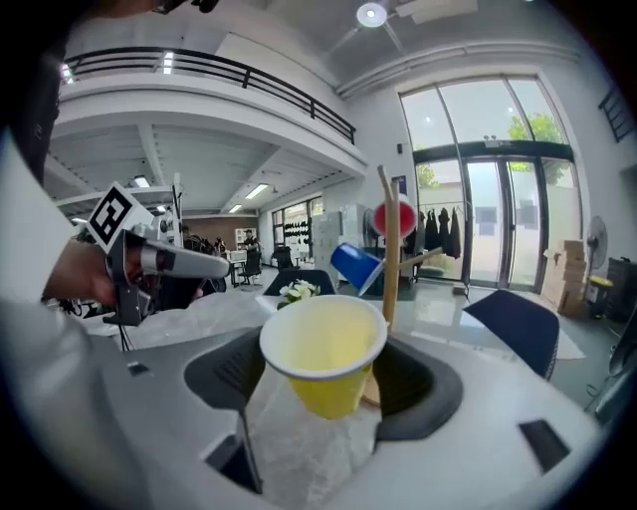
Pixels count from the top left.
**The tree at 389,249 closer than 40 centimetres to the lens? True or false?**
True.

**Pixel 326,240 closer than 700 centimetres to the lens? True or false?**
True.

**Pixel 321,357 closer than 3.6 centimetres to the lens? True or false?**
False.

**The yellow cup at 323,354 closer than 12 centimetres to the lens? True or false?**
True.

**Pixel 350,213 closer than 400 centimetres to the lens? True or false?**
True.

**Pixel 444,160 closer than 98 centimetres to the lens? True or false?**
False.

